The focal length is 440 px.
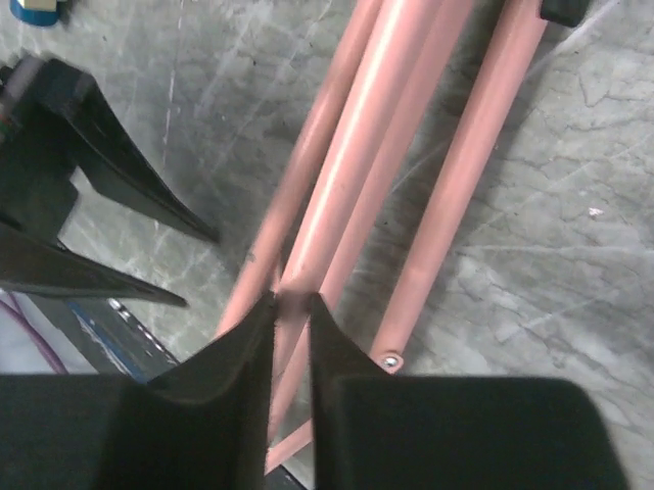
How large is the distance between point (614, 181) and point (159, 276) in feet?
0.921

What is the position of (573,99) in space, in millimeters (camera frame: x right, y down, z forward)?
(77, -46, 141)

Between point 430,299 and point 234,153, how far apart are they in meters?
0.126

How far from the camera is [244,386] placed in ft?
0.259

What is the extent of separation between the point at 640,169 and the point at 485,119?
4.8cm

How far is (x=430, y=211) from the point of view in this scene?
167 millimetres

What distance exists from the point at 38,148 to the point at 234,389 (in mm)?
155

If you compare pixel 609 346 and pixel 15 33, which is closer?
pixel 609 346

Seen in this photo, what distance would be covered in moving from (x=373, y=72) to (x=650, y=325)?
12.3cm

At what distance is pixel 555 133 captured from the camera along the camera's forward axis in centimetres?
14.7

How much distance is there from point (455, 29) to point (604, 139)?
2.28 inches

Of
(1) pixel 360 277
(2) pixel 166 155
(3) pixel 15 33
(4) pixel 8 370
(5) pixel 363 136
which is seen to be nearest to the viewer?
(5) pixel 363 136

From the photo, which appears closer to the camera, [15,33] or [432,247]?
[432,247]

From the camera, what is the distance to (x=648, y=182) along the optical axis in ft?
0.451

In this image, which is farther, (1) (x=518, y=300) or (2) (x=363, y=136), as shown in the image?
(1) (x=518, y=300)

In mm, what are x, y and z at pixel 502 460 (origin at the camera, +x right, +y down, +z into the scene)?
(12, 15, 30)

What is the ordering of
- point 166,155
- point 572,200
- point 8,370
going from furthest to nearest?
point 8,370
point 166,155
point 572,200

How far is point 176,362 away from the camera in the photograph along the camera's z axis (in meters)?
0.348

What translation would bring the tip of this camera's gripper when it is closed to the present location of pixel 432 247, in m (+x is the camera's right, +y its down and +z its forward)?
(0.051, -0.017, 0.019)

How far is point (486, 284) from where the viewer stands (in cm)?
17.8

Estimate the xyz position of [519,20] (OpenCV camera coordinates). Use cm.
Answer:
(5.9, -6.8, 13.6)

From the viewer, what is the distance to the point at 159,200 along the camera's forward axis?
21.8 centimetres

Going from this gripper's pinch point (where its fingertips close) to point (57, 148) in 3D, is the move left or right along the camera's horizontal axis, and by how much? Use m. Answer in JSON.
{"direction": "left", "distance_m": 0.104}

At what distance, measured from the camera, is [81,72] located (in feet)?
0.542

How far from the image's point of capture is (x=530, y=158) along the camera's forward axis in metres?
0.154

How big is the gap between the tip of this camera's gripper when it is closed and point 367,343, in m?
0.087

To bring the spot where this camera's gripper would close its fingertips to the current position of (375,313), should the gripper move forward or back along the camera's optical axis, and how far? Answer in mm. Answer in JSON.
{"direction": "forward", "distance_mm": 66}
